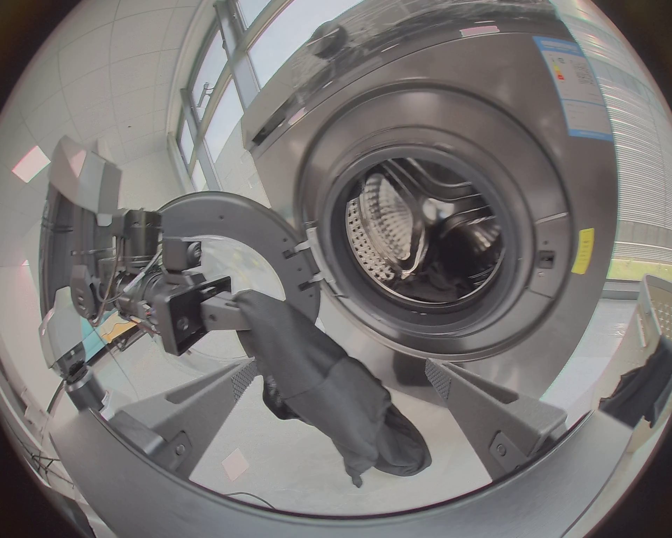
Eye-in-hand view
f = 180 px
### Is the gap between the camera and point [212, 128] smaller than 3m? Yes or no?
yes

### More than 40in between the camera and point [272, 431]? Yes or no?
no

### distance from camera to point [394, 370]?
434mm

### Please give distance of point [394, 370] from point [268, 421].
472mm

